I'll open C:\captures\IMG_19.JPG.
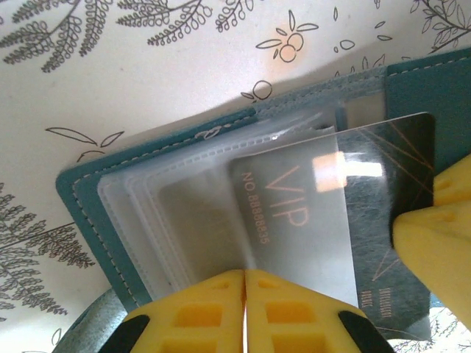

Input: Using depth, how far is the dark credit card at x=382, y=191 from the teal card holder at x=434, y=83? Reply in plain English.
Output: Just about 3.6 cm.
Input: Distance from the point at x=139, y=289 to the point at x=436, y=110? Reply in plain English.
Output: That's roughly 10.8 cm.
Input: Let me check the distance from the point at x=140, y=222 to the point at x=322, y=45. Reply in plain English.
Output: I get 7.5 cm.
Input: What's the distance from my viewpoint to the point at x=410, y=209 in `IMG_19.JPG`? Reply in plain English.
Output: Around 8.8 cm.
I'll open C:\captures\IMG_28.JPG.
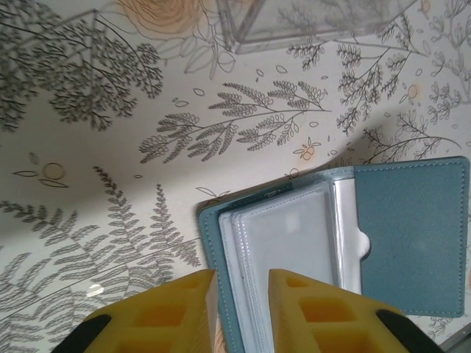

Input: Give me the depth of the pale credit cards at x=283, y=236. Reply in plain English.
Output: 15.8 cm, roughly.
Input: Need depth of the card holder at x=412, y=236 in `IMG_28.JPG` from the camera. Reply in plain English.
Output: Somewhere near 17.0 cm.
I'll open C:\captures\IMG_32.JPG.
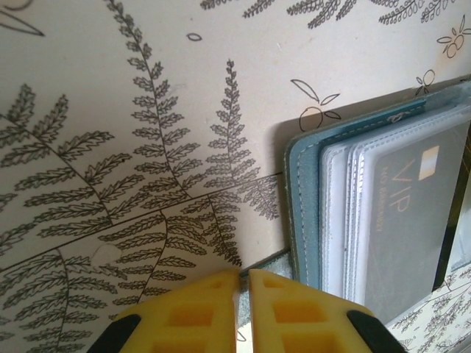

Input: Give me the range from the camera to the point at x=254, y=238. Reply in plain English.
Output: Depth: 9.2 cm.
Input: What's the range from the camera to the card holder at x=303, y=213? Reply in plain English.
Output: 8.9 cm, roughly.
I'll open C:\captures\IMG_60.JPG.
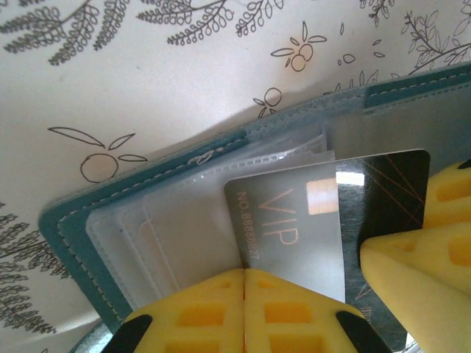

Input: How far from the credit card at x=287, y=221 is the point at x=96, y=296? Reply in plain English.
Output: Looks like 5.9 cm.
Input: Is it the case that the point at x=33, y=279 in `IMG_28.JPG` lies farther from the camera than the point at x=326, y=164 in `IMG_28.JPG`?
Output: no
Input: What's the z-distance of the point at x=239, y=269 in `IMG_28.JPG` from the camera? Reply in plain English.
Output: Close to 15.4 cm.
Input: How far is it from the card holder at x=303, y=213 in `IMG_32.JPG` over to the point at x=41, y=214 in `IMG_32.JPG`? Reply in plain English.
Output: It comes to 6.9 cm.
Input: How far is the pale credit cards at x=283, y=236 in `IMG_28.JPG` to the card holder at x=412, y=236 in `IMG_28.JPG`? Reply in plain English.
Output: About 8.0 cm, straight-line.
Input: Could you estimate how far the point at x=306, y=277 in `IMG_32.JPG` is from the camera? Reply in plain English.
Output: Roughly 10.0 cm.
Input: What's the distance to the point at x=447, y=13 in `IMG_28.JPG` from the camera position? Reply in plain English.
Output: About 19.7 cm from the camera.
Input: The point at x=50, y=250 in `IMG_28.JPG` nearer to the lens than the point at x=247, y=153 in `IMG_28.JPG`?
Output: yes
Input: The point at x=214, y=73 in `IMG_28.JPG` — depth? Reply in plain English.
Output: It's about 13.9 cm away.
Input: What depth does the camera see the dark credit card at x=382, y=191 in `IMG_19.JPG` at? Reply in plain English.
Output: Roughly 8.6 cm.
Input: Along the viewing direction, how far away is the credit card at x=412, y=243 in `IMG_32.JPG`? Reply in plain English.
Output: I'd estimate 11.1 cm.
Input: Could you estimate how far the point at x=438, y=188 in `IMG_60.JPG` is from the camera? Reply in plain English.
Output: Somewhere near 9.0 cm.
